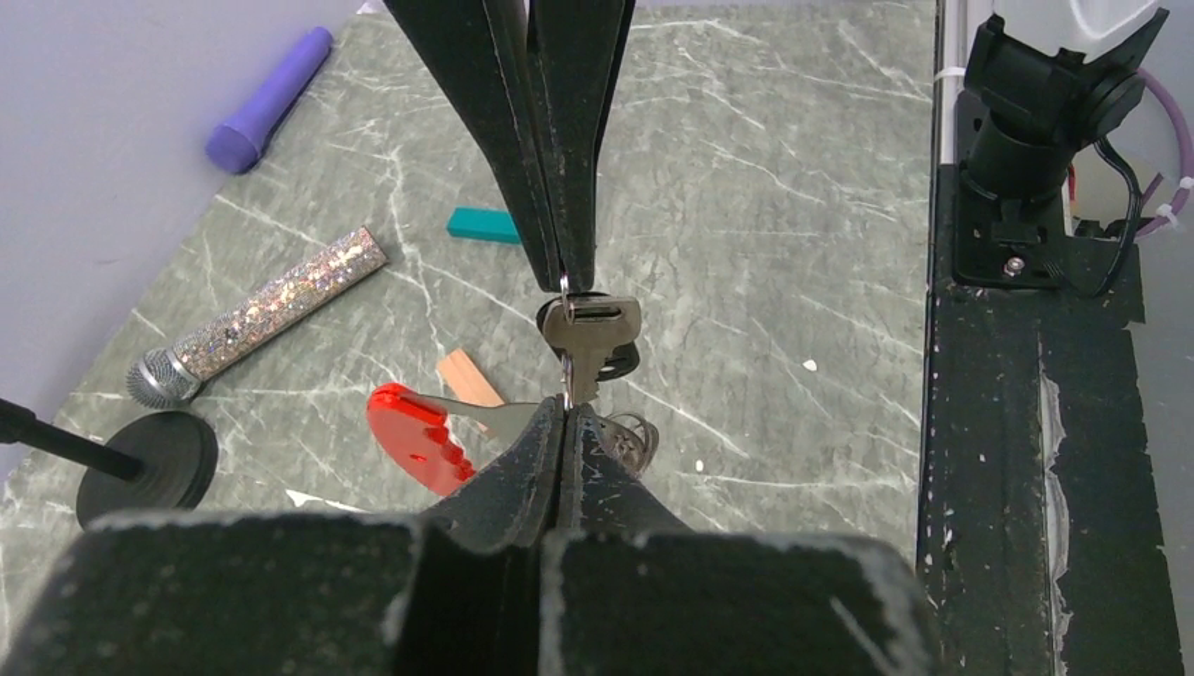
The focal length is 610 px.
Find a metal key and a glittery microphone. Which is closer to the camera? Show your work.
Metal key: pixel (590, 327), depth ≈ 14.0 cm
Glittery microphone: pixel (172, 372), depth ≈ 49.0 cm
Comparison: 14.0 < 49.0
Closer to the camera: metal key
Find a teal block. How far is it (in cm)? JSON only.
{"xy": [475, 224], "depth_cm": 54.5}
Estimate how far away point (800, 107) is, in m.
0.55
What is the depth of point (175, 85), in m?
0.61
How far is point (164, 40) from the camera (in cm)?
59.7
